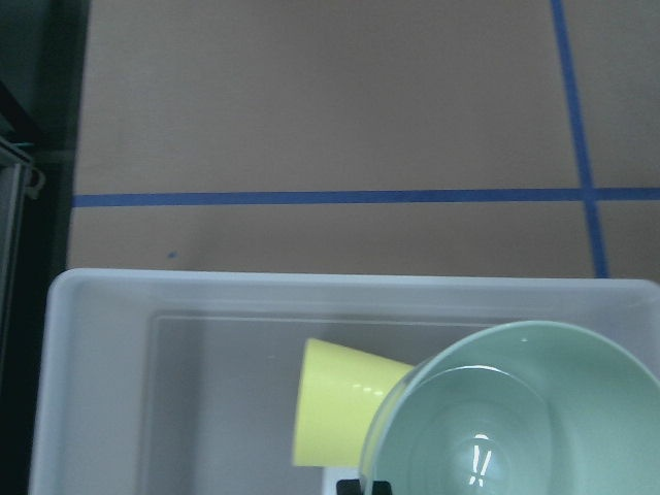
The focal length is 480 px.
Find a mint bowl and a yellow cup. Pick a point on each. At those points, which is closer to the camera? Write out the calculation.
Mint bowl: at (515, 413), depth ≈ 21.3 cm
Yellow cup: at (332, 413), depth ≈ 26.8 cm
Comparison: 21.3 < 26.8
Closer: mint bowl
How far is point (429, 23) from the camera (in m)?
0.402
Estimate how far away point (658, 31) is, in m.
0.397
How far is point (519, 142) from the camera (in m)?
0.377
